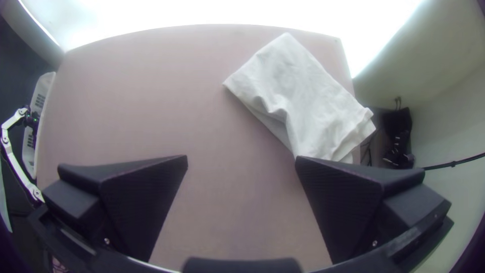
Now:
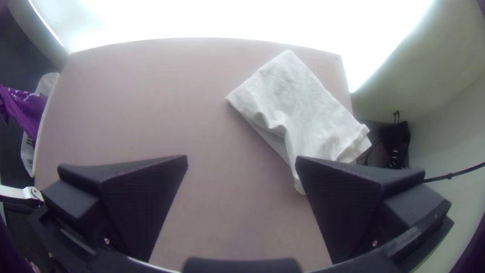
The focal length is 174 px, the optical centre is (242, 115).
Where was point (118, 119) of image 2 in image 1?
[115, 112]
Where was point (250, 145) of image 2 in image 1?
[250, 132]
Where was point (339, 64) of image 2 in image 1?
[339, 47]
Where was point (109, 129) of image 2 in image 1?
[106, 123]
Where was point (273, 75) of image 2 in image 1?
[271, 58]
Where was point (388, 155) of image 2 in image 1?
[390, 141]
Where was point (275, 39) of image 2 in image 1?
[272, 23]
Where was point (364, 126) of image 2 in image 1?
[367, 109]
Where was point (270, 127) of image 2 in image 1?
[269, 111]
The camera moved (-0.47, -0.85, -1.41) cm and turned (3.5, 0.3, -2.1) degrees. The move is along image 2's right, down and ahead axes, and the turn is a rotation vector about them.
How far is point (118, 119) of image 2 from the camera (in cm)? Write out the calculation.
Same point in image 1: (115, 112)
Lens distortion: too large to triangulate
Depth by eye ≈ 38.7 cm
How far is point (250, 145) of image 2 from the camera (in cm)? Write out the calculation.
Same point in image 1: (250, 132)
Lens distortion: small
Without the rotation = (250, 132) rotated by (-3.5, -0.3, 2.1) degrees = (248, 143)
Parallax in x = 248 - 250 = -2 px, too small to triangulate
Depth by eye ≈ 36.8 cm
